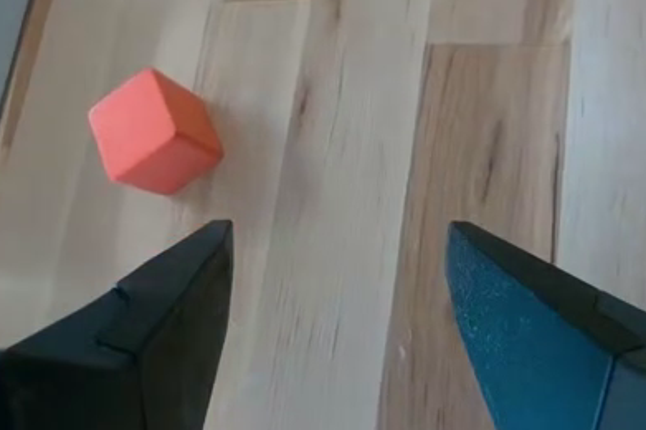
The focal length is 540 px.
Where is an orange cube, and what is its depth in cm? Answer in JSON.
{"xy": [151, 123], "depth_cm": 17.6}
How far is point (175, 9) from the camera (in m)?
0.226
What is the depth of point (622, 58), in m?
0.156
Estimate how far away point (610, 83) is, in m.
0.155
